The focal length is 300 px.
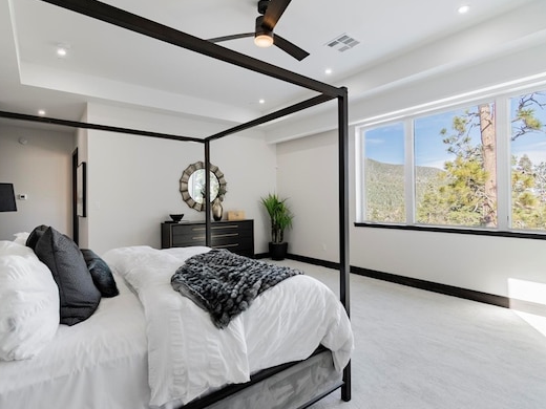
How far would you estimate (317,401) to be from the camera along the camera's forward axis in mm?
1765

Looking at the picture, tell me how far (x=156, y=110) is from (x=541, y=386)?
17.4 feet

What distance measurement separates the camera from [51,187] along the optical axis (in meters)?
5.64

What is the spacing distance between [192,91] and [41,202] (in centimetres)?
365

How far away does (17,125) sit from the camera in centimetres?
524

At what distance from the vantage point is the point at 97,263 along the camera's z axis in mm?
1780

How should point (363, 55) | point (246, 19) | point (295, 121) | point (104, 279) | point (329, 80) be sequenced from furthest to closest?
point (295, 121) > point (329, 80) > point (363, 55) > point (246, 19) > point (104, 279)

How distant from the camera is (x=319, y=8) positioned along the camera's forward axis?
2855 mm

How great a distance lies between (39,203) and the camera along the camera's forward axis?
551 cm

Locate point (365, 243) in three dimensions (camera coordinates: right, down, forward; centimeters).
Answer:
(151, 64, 500)

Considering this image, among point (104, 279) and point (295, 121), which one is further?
point (295, 121)

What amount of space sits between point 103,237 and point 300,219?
3.57 meters

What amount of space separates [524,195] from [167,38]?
4051 mm

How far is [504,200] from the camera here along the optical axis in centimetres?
366

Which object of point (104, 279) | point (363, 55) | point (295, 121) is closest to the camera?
point (104, 279)

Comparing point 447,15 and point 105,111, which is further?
point 105,111

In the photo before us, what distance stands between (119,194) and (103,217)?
1.38 feet

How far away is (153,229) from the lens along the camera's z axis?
498cm

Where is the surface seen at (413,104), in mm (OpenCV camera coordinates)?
(1884, -1352, 4174)

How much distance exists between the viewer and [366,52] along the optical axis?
3.74 metres

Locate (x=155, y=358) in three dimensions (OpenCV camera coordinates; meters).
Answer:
(-0.47, 0.62, 1.20)

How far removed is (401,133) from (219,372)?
4.48 meters

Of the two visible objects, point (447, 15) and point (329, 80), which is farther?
point (329, 80)
